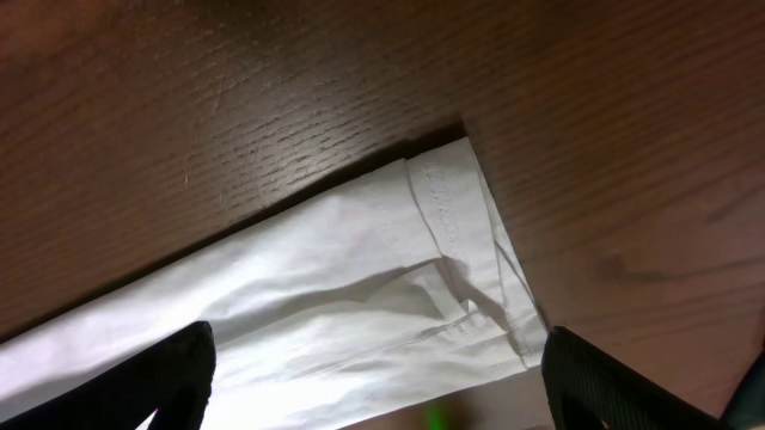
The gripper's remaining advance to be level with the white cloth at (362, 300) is 0.09 meters.
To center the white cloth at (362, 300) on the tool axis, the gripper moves 0.01 meters left and 0.05 meters down.
